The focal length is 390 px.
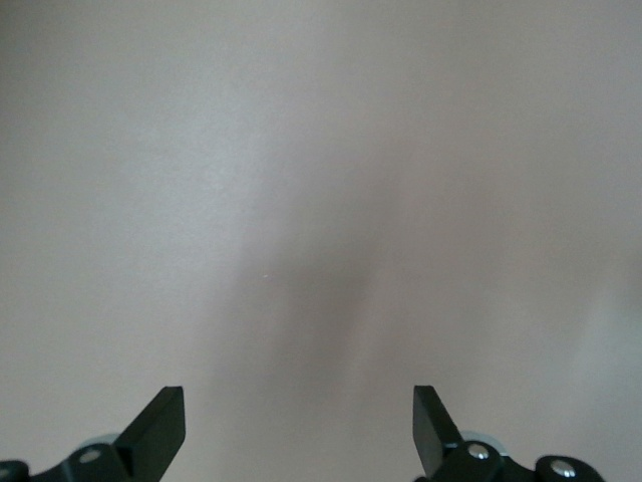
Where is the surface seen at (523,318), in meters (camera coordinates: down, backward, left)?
(0.083, -0.439, -0.226)

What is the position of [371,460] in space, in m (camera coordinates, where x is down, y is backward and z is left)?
(0.232, -0.416, -0.051)

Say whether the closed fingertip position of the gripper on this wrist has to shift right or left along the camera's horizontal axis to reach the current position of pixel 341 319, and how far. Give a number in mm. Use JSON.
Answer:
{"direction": "right", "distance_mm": 28}

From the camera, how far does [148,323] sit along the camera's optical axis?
1.211ft

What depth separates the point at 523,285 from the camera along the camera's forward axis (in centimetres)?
43.7

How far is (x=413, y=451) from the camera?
0.42m

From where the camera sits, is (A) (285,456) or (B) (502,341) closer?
(A) (285,456)

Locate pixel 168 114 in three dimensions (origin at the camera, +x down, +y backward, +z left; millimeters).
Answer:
(-122, -362, 146)

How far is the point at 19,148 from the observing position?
342mm

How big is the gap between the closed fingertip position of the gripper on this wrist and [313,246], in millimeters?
236

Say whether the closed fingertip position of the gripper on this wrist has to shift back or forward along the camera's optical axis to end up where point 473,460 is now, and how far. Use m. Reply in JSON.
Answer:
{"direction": "back", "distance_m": 0.064}

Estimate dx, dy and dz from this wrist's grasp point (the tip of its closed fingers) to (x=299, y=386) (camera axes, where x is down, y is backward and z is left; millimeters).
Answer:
(82, -234, 15)

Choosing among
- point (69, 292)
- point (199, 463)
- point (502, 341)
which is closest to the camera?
point (69, 292)

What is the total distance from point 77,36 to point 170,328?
27.8 cm

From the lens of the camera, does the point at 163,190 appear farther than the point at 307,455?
No

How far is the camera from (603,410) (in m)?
0.46

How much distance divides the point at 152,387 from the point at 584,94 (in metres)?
0.56

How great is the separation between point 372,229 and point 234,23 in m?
0.24

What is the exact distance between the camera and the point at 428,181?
410 millimetres

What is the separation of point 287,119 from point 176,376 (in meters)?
0.27

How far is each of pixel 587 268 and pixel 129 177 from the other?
1.654 ft

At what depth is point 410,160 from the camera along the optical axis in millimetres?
405

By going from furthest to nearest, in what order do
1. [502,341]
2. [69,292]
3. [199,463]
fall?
[502,341] > [199,463] > [69,292]

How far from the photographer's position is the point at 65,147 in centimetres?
34.8

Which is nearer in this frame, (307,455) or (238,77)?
(238,77)

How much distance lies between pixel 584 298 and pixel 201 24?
0.51 m

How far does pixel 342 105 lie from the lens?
1.278 feet
